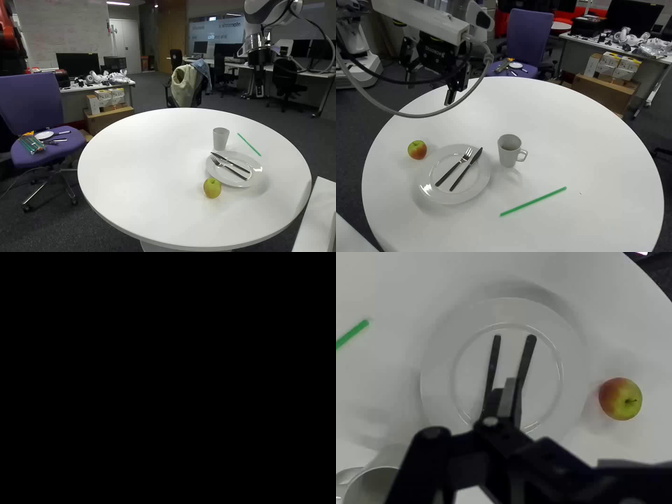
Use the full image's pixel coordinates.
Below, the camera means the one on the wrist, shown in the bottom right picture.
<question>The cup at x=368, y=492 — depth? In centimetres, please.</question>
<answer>41.3</answer>
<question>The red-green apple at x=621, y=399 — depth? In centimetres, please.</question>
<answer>49.9</answer>
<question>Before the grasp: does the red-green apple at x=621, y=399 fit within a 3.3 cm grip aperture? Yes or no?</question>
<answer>no</answer>
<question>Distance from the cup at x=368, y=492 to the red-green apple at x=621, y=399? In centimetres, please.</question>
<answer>37.0</answer>
